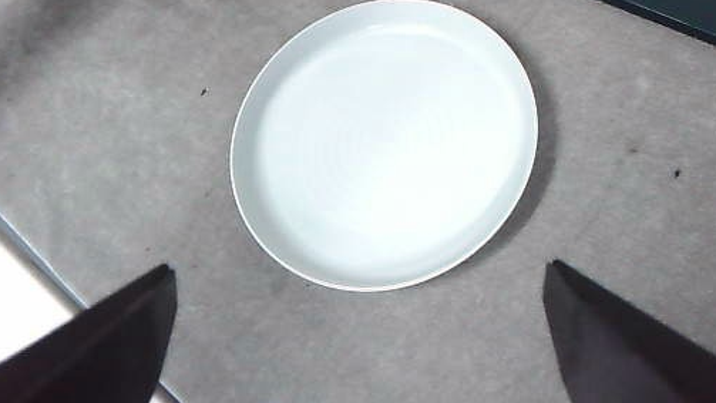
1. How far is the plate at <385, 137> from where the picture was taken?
15.3 inches.
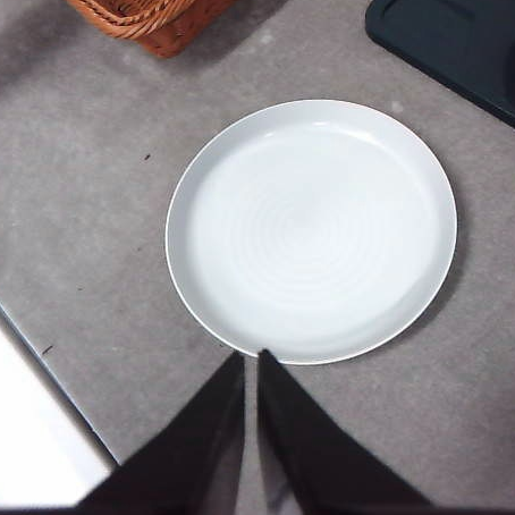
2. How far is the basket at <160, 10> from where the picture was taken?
14.5 inches.
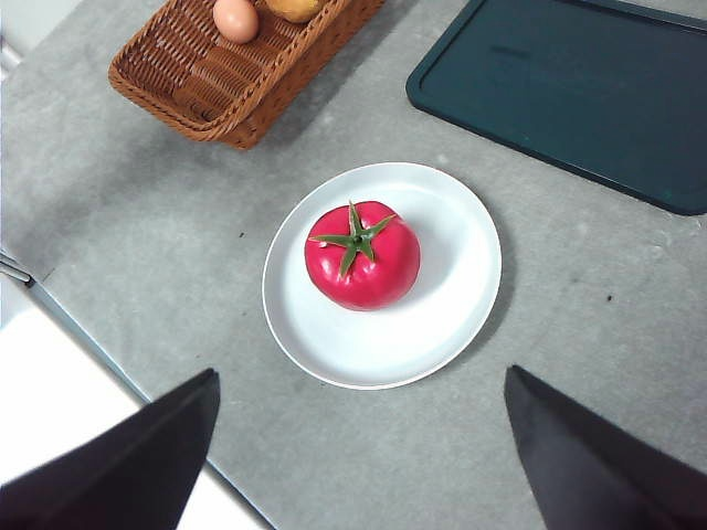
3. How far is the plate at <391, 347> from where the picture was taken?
14.2 inches.
